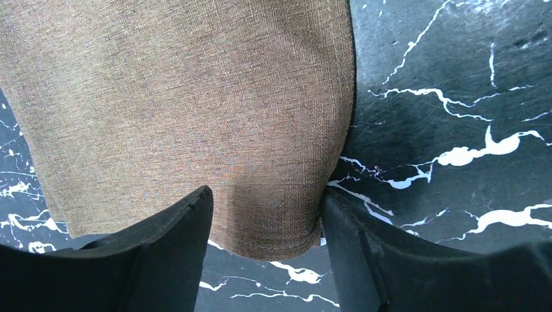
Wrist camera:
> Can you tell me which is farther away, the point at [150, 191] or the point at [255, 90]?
The point at [150, 191].
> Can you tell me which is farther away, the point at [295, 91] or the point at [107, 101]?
The point at [107, 101].
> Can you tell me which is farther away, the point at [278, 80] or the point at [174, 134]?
The point at [174, 134].
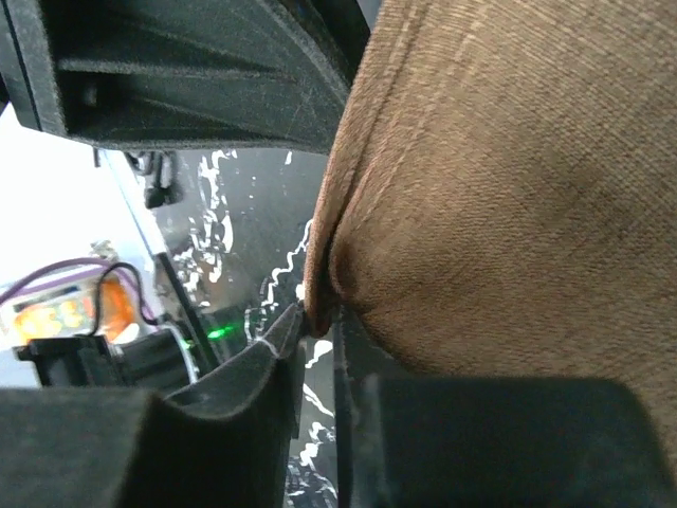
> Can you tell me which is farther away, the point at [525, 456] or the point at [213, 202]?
The point at [213, 202].
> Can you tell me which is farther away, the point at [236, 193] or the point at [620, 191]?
The point at [236, 193].
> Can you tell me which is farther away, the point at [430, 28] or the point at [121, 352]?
The point at [121, 352].
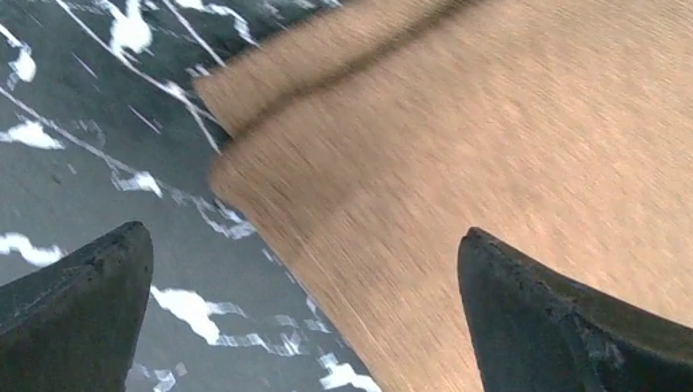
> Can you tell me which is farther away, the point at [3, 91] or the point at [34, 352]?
The point at [3, 91].
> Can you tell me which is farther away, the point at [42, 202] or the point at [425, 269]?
The point at [425, 269].
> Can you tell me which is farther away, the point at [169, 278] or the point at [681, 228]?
The point at [681, 228].
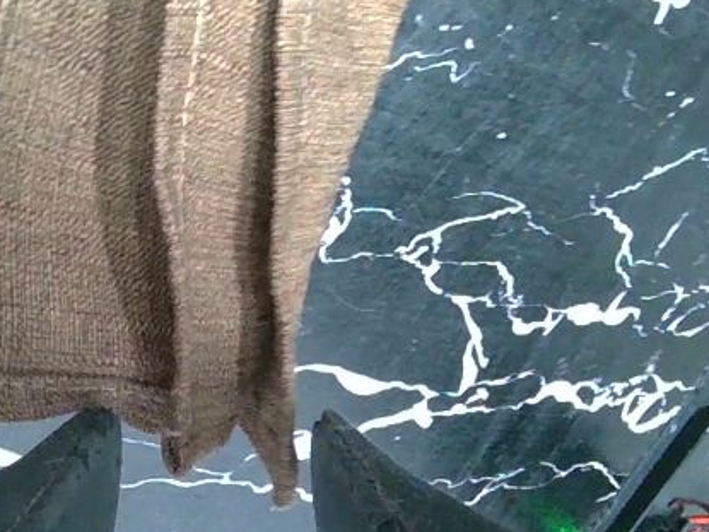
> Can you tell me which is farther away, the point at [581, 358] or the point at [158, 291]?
The point at [581, 358].
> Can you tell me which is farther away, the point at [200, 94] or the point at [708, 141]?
The point at [708, 141].
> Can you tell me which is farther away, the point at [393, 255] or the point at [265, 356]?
The point at [393, 255].
